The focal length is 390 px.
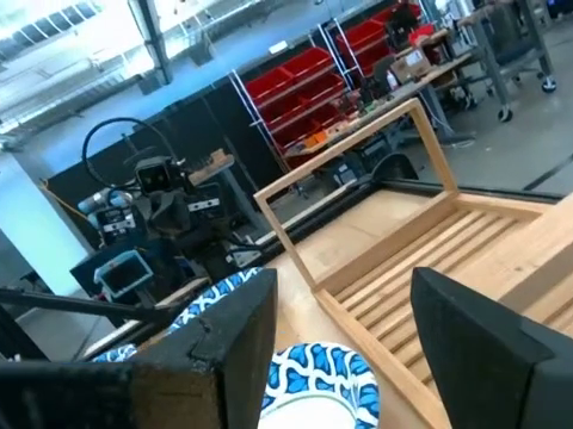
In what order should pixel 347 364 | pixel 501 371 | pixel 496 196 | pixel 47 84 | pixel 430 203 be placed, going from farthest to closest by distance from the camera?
pixel 47 84 → pixel 430 203 → pixel 496 196 → pixel 347 364 → pixel 501 371

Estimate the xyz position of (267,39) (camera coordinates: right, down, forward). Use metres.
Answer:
(-0.219, -2.097, 4.633)

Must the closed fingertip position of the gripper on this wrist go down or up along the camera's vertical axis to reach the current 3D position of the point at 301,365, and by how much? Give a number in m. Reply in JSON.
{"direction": "down", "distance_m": 0.123}

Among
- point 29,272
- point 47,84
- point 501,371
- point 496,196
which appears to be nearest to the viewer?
point 501,371

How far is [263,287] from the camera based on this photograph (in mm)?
90

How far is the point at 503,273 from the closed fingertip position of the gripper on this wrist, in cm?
5.3

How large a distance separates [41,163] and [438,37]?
14.974 ft

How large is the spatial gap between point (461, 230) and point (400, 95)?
300.4cm

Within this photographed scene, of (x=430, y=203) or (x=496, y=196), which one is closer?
(x=496, y=196)

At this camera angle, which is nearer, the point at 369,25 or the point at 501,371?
the point at 501,371

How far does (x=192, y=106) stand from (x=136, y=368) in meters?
4.588

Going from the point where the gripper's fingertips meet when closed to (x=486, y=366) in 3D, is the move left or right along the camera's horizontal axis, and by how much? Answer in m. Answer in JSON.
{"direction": "right", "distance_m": 0.020}

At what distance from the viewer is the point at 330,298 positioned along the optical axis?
479mm

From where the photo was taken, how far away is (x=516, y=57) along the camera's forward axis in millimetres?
3462

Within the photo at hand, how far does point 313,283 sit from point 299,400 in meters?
0.174

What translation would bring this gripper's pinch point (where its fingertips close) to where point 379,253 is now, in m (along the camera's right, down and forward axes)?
(0.108, 0.033, 0.404)

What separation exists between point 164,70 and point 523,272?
5018 mm

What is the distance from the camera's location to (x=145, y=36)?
4.235 metres

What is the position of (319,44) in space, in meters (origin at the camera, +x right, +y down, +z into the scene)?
(0.387, -1.992, 4.494)

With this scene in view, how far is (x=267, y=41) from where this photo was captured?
463.5cm

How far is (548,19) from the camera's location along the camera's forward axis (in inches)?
197.87

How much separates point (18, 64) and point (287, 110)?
8.833 ft

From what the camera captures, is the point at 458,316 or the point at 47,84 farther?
the point at 47,84

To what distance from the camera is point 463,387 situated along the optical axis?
75 millimetres

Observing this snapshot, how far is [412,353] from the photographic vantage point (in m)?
0.335

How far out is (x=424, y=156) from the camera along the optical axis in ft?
12.109

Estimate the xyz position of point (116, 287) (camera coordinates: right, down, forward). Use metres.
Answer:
(-1.109, 0.480, 2.565)
